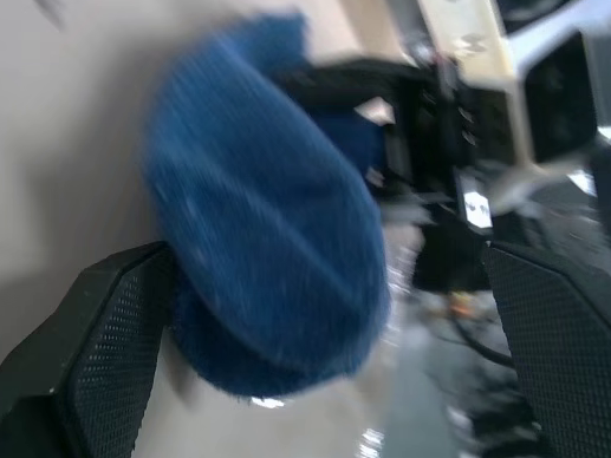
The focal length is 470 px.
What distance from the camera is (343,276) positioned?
101 mm

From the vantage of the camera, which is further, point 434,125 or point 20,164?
point 434,125

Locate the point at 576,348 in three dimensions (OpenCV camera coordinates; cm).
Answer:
(4.1, 1.8, 7.1)

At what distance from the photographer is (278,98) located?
120 millimetres

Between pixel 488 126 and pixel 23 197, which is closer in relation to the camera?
pixel 23 197

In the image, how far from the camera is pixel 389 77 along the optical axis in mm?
181

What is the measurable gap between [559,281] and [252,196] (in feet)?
0.204

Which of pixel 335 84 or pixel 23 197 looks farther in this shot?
pixel 335 84

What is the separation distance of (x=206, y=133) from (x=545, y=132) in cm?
12.6

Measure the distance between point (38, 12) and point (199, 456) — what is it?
102 mm

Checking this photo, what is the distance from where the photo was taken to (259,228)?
0.101m

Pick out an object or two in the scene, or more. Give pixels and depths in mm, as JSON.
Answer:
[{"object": "blue sock", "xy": [264, 256], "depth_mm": 100}]

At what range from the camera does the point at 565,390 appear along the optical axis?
74mm

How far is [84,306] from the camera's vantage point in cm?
6.7

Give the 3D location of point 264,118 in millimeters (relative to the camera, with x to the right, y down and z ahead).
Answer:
(-10, -28, 115)

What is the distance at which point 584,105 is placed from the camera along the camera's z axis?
0.488ft

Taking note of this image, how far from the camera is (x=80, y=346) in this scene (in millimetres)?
61

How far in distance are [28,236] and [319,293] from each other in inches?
2.22
